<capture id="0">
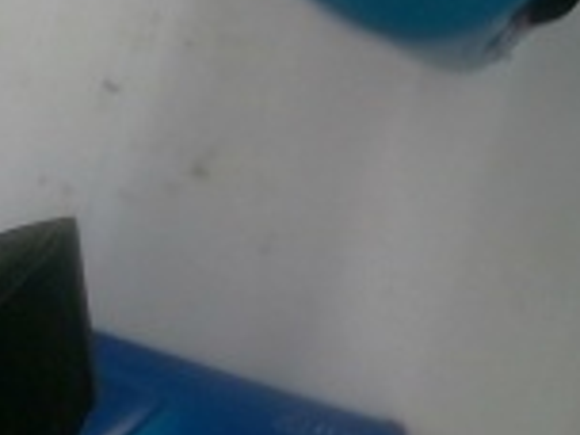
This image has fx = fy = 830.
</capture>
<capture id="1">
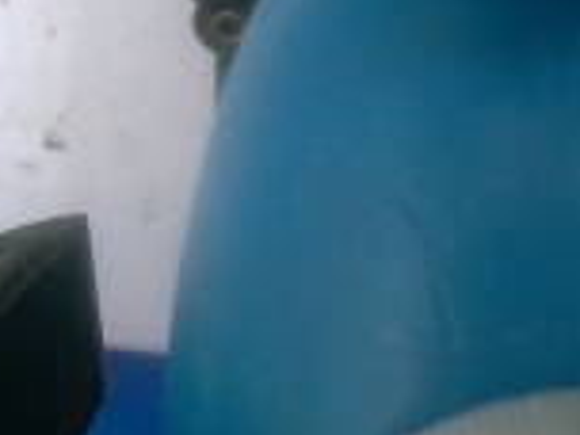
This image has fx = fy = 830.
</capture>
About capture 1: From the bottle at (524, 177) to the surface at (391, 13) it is 17 millimetres.
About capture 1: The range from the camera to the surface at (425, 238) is 63 millimetres.
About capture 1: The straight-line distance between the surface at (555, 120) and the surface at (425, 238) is 13 millimetres.
